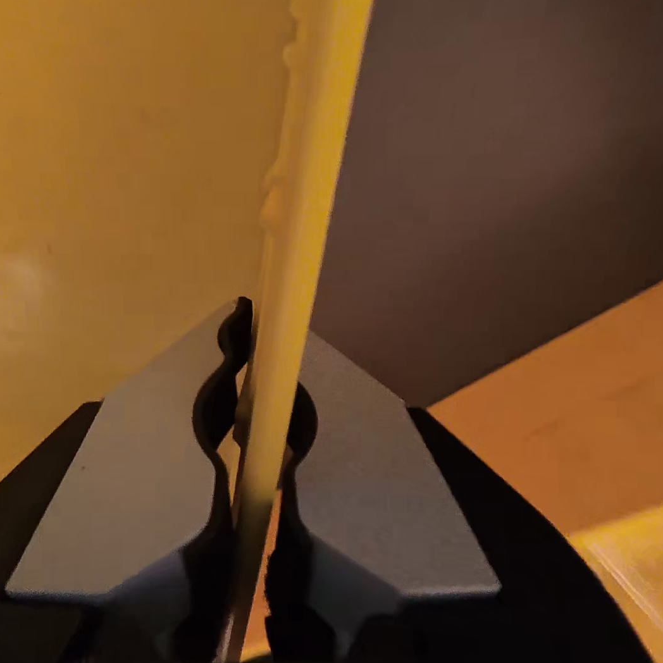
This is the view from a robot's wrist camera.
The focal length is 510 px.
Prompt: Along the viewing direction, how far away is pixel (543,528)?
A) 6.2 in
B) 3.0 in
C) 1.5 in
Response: B) 3.0 in

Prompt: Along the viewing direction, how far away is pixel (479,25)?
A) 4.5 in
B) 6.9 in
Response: B) 6.9 in

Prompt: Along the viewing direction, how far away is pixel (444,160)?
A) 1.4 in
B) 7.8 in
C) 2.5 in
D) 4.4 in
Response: B) 7.8 in

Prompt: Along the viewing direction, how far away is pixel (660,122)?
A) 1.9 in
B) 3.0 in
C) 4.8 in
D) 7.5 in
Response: D) 7.5 in

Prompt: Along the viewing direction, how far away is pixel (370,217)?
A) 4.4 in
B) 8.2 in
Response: B) 8.2 in

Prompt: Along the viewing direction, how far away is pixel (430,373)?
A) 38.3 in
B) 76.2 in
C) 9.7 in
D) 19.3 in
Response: C) 9.7 in

